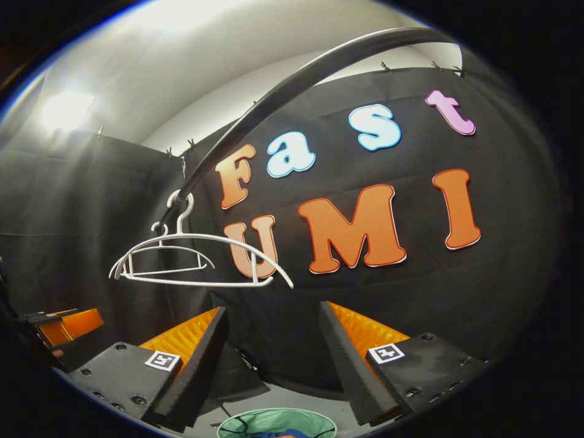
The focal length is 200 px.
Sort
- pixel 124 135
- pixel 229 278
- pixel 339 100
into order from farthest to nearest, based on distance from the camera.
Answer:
pixel 124 135 → pixel 229 278 → pixel 339 100

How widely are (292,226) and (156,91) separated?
7.572 feet

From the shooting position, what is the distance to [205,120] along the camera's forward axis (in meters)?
1.590

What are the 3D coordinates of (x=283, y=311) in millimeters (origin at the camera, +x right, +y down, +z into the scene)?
(-30, 508, 858)

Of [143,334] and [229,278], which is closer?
[143,334]

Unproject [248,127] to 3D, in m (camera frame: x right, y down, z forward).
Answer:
(-0.039, -0.100, 0.166)

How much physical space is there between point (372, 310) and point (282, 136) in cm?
96.6

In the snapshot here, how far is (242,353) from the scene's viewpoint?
99.2cm

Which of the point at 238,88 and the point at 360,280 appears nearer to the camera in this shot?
the point at 360,280

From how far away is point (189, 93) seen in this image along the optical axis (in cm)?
161.0

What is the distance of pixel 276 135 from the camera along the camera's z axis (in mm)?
911

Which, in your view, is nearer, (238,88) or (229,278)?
(229,278)

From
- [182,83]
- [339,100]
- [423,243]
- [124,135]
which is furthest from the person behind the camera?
[124,135]

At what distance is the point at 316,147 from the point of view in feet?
2.630

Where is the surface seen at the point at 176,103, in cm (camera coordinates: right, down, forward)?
(-133.5, -163.3, 168.1)

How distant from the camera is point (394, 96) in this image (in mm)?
618

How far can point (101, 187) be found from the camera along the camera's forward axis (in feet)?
1.971

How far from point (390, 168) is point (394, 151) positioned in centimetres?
8.5

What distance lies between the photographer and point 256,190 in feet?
3.105

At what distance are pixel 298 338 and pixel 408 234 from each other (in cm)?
74.2

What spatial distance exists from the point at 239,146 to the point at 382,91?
83.6 centimetres

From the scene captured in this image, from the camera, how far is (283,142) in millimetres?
887

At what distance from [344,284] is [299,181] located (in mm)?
521
